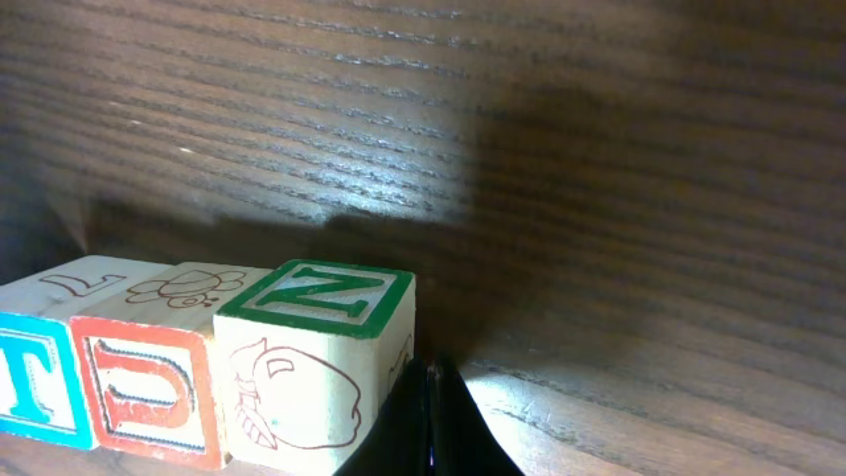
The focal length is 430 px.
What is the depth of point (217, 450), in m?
0.082
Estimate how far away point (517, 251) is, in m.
0.085
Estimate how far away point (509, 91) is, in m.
0.077
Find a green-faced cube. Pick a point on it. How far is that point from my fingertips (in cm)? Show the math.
Where the fingertips would meet: pixel (418, 393), depth ≈ 9.5 cm
Green-faced cube: pixel (315, 329), depth ≈ 7.1 cm
Forward = object depth - fingertip depth = 7.1 - 9.5 = -2.4 cm
Right of the fingertips ≈ -1.7 cm
Down from the fingertips ≈ -1.9 cm
Straight-line distance = √(forward² + right² + down²) = √((-2.4)² + (-1.7)² + (-1.9)²) = 3.5 cm
